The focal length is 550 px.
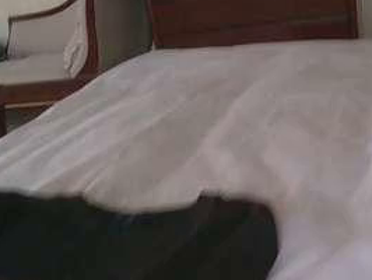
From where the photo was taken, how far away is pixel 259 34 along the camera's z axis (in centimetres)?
297.1

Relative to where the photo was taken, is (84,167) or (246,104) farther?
(246,104)

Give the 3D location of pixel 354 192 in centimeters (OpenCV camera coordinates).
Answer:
(18.9, 5.8, 59.5)

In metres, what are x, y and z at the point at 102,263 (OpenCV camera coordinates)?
(-0.082, 0.125, 0.560)

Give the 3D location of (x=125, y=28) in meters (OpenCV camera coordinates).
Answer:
(-0.326, -0.615, 3.273)

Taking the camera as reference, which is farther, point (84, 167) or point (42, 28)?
point (42, 28)

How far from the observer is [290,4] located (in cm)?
286.9

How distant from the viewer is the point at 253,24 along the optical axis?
9.726ft

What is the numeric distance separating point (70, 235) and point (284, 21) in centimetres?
248.0

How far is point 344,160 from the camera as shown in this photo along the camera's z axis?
680 mm

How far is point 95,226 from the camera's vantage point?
0.634 m

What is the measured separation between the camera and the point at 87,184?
2.533 ft

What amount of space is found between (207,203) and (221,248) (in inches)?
4.18

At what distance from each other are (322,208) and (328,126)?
0.848 ft

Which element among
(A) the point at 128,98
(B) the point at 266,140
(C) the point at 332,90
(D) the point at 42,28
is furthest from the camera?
(D) the point at 42,28

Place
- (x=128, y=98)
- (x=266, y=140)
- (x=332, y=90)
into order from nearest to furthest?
(x=266, y=140) < (x=332, y=90) < (x=128, y=98)

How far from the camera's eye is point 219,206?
1.972 ft

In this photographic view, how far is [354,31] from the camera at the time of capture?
2.804 metres

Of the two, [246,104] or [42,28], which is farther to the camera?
[42,28]

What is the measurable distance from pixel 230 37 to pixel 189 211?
250.3cm

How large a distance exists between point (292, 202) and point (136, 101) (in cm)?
58.7

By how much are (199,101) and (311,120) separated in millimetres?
271

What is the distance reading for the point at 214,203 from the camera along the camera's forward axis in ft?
2.009
